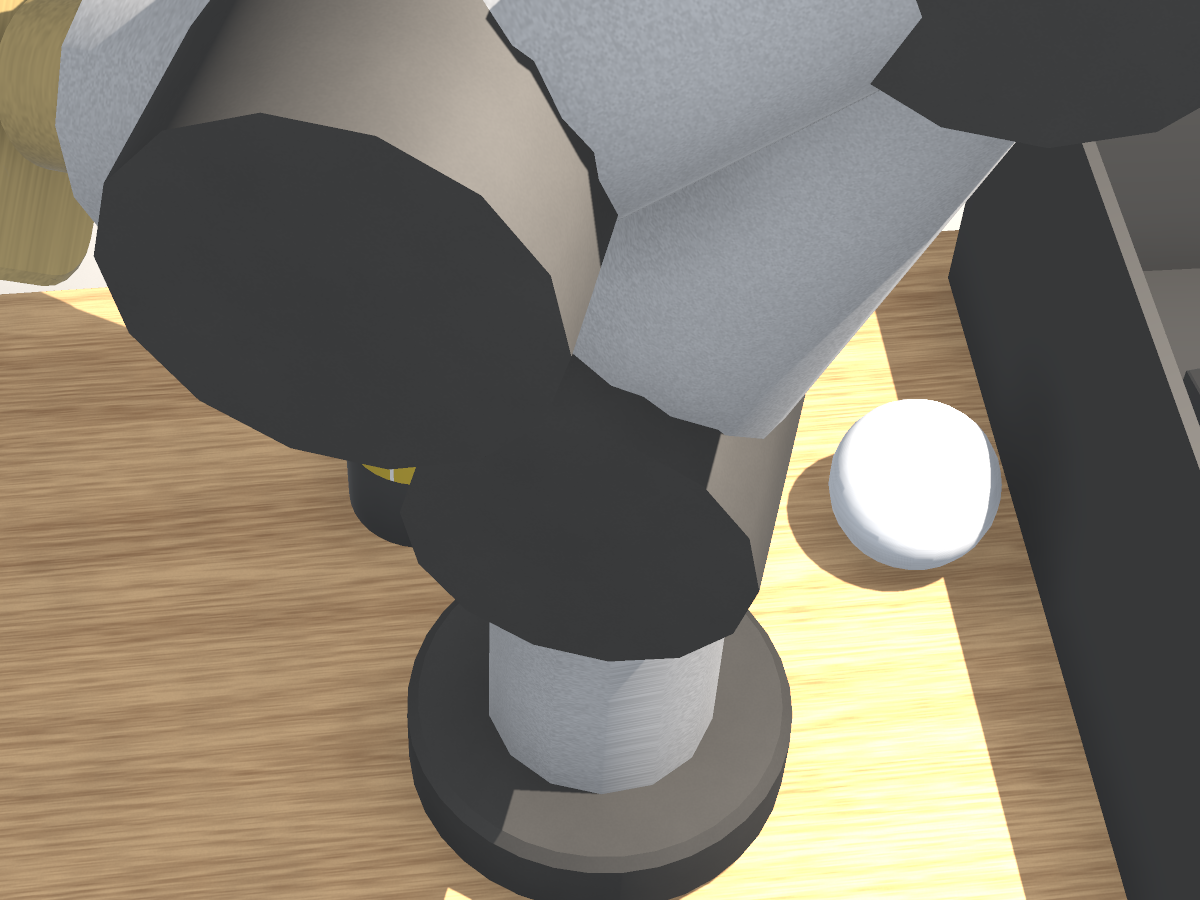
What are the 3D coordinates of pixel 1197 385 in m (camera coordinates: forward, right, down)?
(0.892, 0.241, -0.026)

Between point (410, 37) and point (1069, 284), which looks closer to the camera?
point (410, 37)

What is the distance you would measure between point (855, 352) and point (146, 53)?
505 millimetres

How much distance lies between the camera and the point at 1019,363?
88.0cm

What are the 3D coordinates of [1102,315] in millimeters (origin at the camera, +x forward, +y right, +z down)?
(777, 177, -47)

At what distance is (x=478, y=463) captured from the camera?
24.12 inches

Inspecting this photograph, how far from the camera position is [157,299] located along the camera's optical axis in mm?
482

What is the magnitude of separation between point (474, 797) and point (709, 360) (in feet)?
0.790

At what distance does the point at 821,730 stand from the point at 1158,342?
0.655 feet

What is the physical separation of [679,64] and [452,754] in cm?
37.1

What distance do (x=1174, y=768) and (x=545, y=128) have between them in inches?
14.99

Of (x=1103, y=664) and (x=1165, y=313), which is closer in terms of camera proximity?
(x=1103, y=664)

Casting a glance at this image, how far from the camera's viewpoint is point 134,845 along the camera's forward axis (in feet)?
2.574

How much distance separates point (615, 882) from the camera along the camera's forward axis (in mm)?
756

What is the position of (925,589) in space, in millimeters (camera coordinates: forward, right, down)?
(871, 128, 55)

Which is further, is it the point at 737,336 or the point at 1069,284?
the point at 1069,284

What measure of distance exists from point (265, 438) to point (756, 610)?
0.214 m

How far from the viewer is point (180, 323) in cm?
48.6

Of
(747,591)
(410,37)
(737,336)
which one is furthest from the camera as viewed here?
(747,591)

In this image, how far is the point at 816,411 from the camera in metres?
0.927

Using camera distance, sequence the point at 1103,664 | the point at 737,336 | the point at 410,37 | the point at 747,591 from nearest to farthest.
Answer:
the point at 410,37
the point at 737,336
the point at 747,591
the point at 1103,664

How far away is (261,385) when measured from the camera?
1.628 ft

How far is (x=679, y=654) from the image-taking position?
0.660 m
